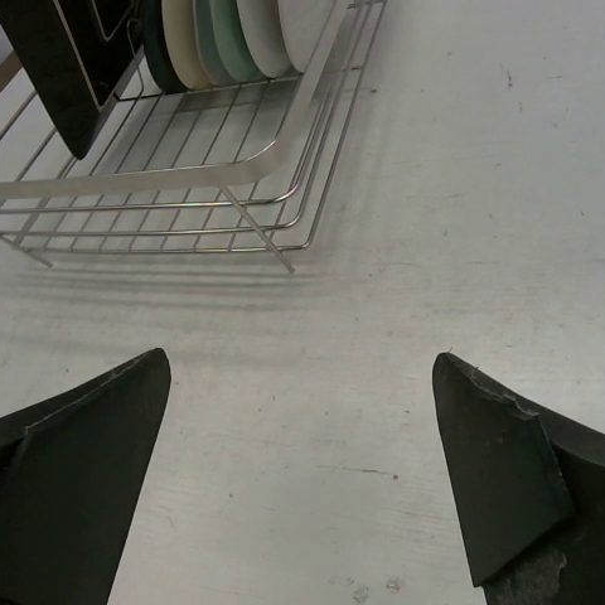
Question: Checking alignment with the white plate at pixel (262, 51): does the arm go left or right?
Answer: That's left.

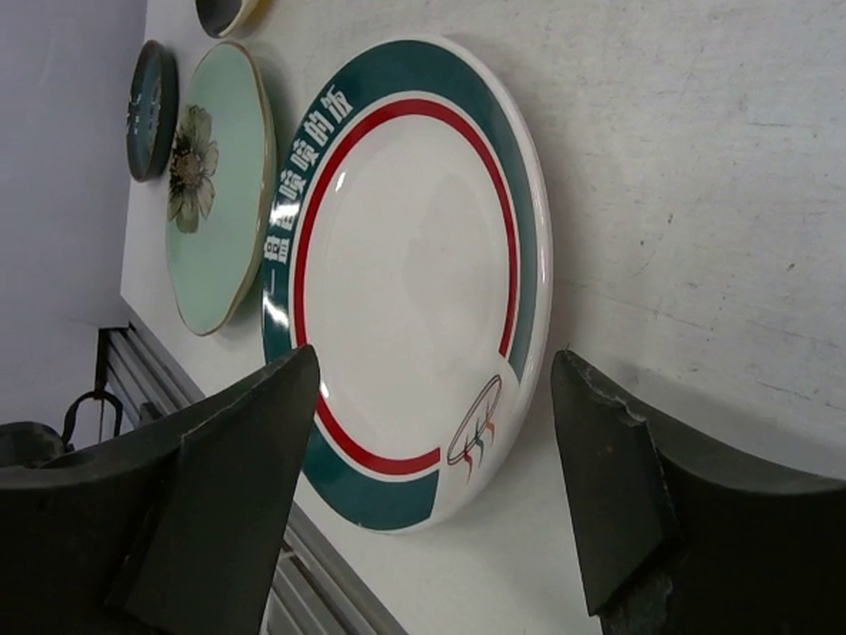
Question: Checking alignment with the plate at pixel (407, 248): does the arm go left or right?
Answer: That's left.

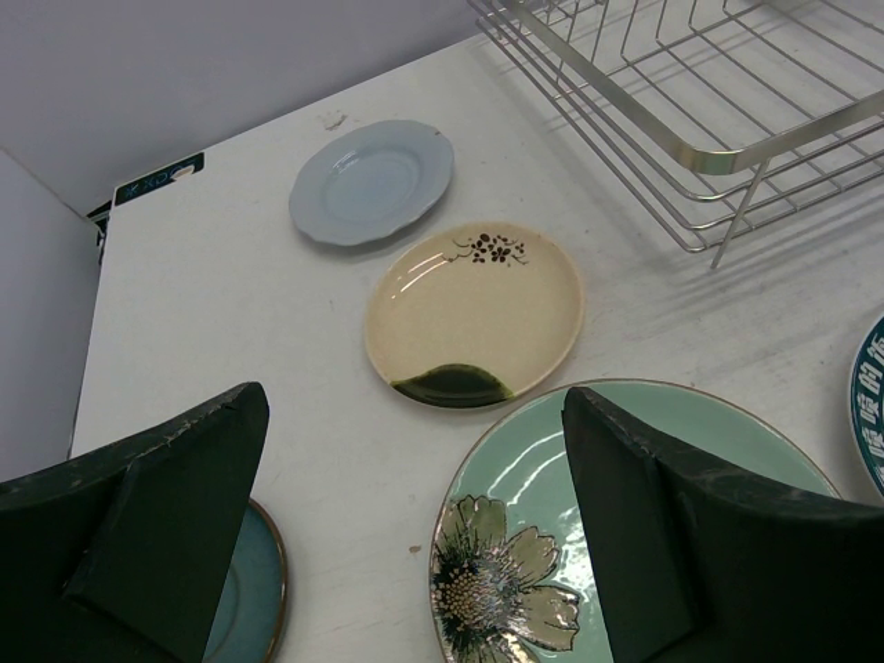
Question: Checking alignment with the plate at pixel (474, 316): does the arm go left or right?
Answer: That's right.

